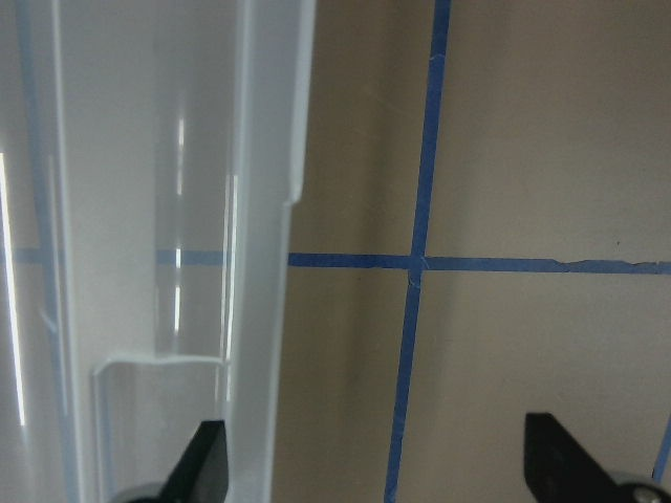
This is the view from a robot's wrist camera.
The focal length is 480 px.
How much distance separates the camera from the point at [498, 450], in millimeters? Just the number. 399
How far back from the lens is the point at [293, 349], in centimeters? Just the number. 35.3
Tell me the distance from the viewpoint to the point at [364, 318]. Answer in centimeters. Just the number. 35.2
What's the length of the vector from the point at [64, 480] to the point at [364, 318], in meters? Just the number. 0.258
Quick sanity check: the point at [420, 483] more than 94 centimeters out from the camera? no
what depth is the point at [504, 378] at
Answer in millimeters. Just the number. 380
